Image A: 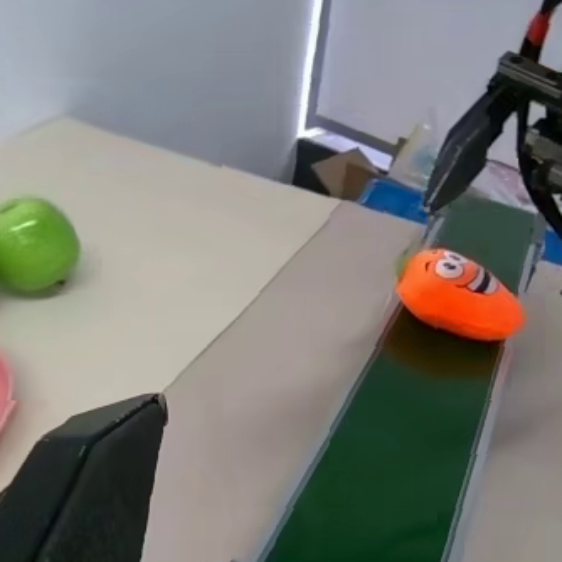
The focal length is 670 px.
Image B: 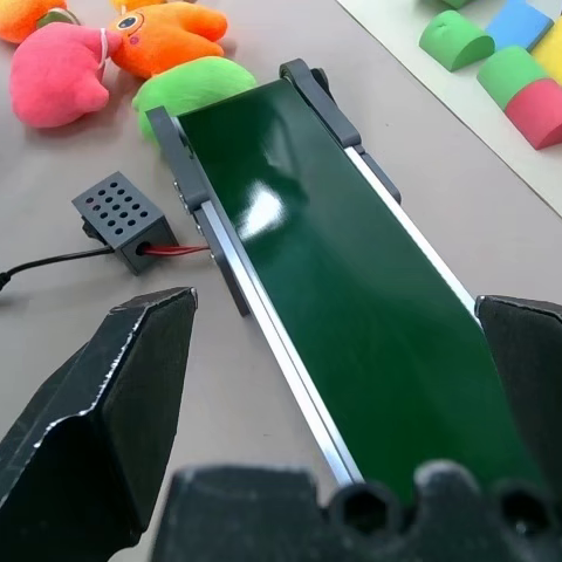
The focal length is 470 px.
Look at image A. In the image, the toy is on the right.
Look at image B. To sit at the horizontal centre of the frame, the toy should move right.
